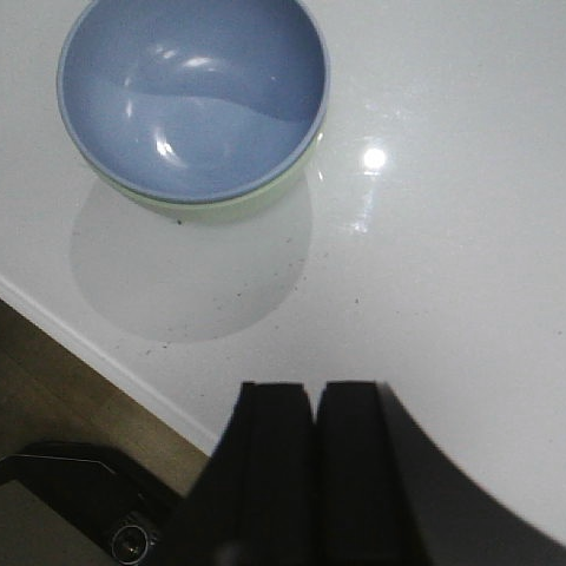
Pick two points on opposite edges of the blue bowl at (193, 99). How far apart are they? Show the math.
Actual size ≈ 13.0 cm
Opposite edges: (59, 102), (326, 102)
Apparent size = 326 − 59 = 267 px
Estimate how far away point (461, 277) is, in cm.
32.9
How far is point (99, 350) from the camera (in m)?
0.31
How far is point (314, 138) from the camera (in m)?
0.29
